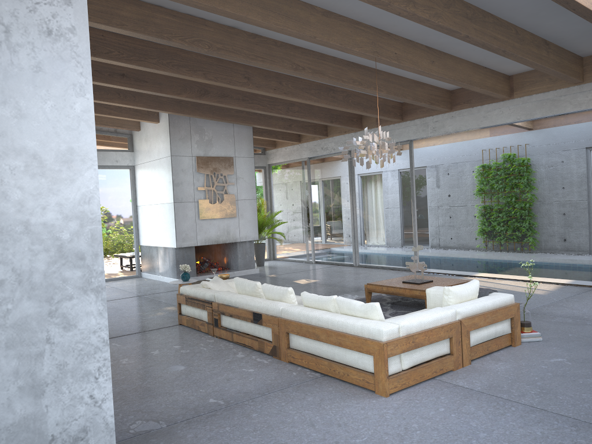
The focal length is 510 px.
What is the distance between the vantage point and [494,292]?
17.0 feet

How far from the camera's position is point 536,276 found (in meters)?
9.70

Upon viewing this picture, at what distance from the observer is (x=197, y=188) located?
10.9 m

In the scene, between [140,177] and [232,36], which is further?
[140,177]

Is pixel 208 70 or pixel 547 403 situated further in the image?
pixel 208 70

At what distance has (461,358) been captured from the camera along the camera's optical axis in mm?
4498

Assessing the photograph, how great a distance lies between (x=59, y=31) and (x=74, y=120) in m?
0.29

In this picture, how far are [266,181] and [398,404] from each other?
36.8 feet

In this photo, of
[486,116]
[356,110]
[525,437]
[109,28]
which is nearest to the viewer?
[525,437]

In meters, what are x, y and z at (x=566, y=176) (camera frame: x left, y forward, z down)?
(-6.44, 12.20, -1.09)

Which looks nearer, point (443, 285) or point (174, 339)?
point (174, 339)

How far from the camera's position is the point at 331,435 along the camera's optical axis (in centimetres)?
333

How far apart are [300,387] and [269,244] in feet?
34.3

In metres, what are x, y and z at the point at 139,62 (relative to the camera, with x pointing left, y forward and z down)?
(2.20, 7.18, -2.24)

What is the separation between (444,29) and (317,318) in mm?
3582

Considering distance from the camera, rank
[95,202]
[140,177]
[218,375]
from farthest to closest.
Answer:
1. [140,177]
2. [218,375]
3. [95,202]

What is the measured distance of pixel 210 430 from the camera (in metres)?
3.50

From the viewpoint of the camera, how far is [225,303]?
19.3 feet

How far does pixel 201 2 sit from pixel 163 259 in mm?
7107

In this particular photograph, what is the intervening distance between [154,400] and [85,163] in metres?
2.92

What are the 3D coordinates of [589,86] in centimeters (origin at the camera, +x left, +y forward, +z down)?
(-440, 769, -203)

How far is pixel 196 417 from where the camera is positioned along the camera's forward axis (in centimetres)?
376

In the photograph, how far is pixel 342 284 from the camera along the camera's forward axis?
952 cm
